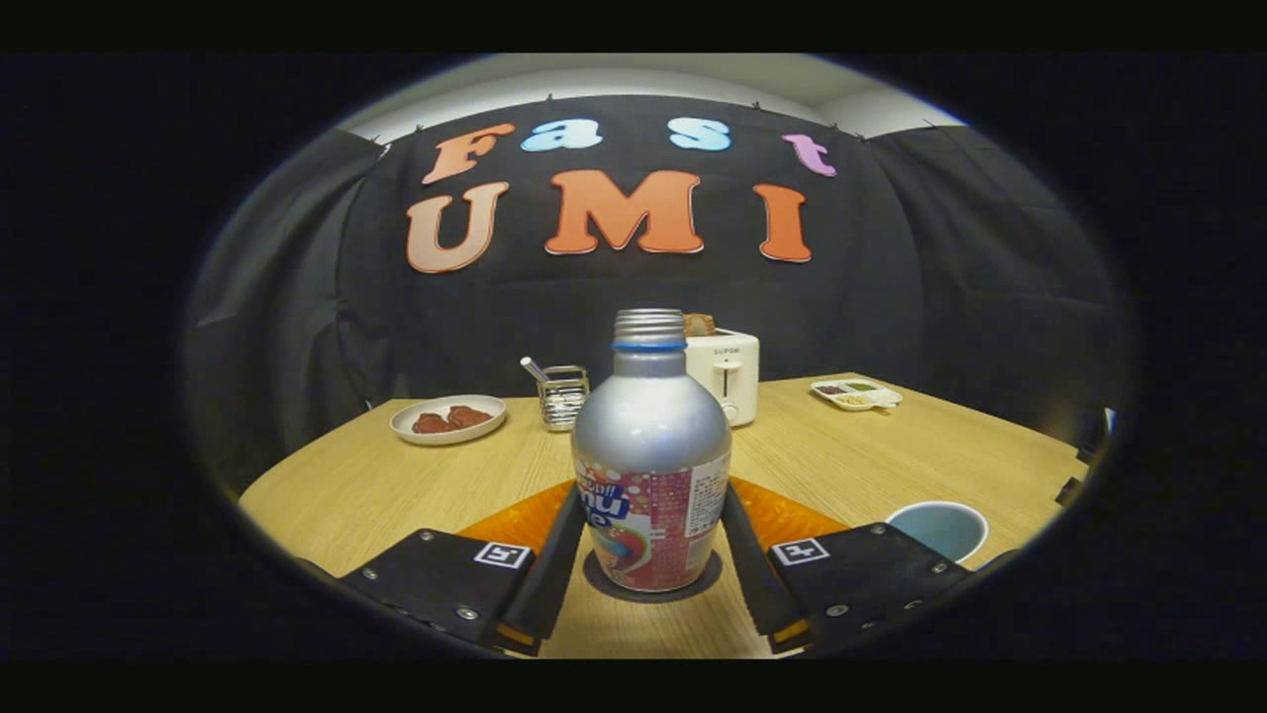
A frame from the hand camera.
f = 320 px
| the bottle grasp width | 56 millimetres. |
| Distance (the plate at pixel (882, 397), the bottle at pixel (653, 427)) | 550 millimetres. |
